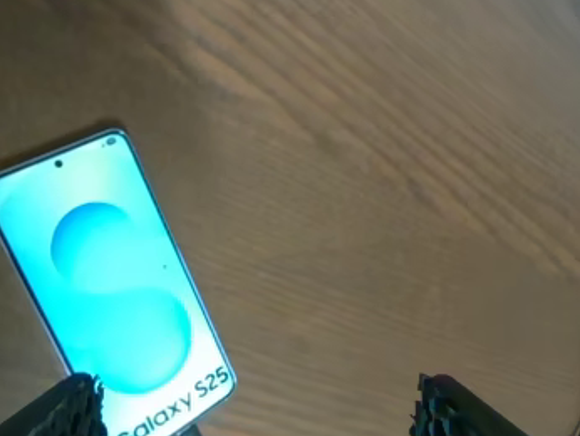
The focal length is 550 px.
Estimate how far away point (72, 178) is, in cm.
24.0
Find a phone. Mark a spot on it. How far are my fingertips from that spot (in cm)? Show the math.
Where the fingertips would meet: pixel (250, 407), depth: about 9.5 cm
Phone: pixel (71, 205), depth: about 23.9 cm
Forward = object depth - fingertip depth = 23.9 - 9.5 = 14.4 cm
Right of the fingertips: about -8.0 cm
Down from the fingertips: about -3.8 cm
Straight-line distance = sqrt(forward^2 + right^2 + down^2) = sqrt(14.4^2 + (-8.0)^2 + (-3.8)^2) = 16.9 cm
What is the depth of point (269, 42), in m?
0.31
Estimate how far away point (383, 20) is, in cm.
35.9
